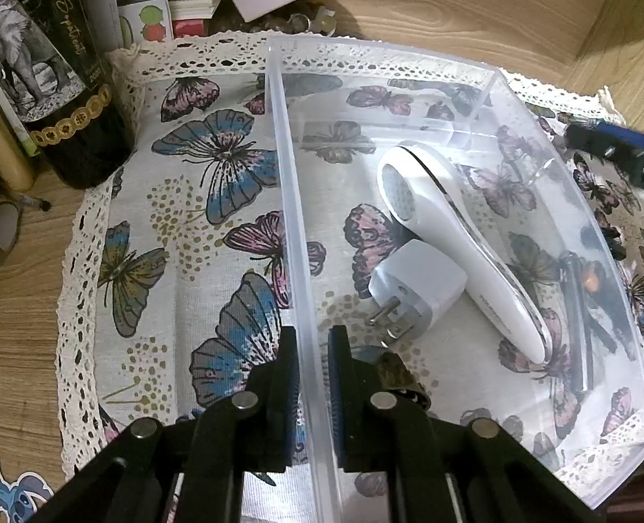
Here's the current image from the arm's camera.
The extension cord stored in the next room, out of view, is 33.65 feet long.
Compute the depth of the white plug adapter near x=414, y=286 in camera coordinates. Give it in mm. No need to be exact. 138 millimeters
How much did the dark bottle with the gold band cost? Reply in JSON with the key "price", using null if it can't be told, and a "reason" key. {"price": null, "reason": "The photo does not show what the bottle cost."}
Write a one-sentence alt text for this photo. Black gripper jaws reach toward a clear plastic bin holding a few items on a lace-edged butterfly cloth.
What distance separates pixel x=455, y=206 from the camera? Give it in mm. No need to be exact. 160 millimeters
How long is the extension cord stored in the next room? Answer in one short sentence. The extension cord is 33.65 feet long.
Is it more than 330 millimeters from the camera to pixel x=494, y=408? Write 1 for yes and 0 for no. 0
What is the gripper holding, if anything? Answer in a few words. Nothing; its jaws are open.
Now determine: pixel x=93, y=448 or pixel x=521, y=173, which is farther from the camera? pixel x=521, y=173
